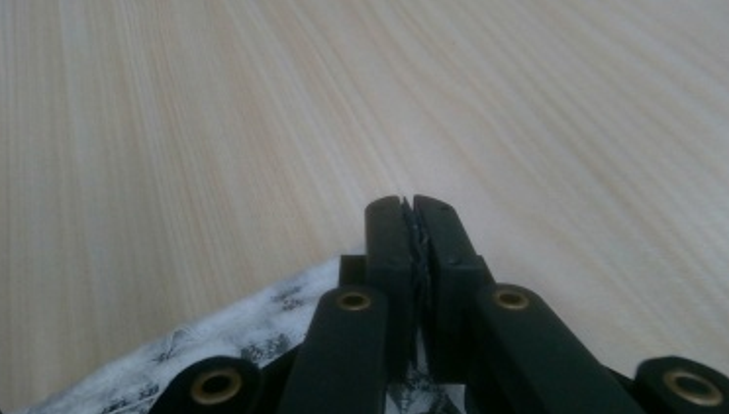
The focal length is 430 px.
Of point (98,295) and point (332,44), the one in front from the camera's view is point (98,295).
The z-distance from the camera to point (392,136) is 0.166 m.
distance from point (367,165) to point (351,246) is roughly 0.033 m
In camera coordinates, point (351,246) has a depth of 0.146 m.
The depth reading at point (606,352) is 0.126 m.
